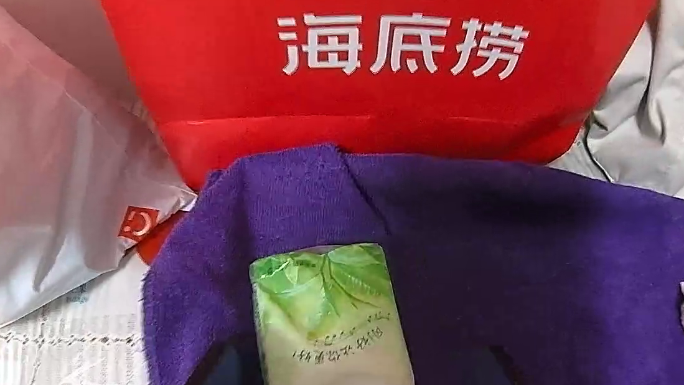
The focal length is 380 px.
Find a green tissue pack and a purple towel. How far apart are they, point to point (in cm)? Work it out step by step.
Green tissue pack: at (334, 347), depth ≈ 13.3 cm
Purple towel: at (521, 253), depth ≈ 18.8 cm
Gap in the image plane ≈ 9.9 cm
Depth gap = 18.8 - 13.3 = 5.5 cm
Distance = sqrt(gap in the image plane^2 + depth gap^2) = sqrt(9.9^2 + 5.5^2) = 11.3 cm
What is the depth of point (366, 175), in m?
0.170
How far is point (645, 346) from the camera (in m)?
0.169
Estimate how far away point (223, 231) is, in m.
0.149
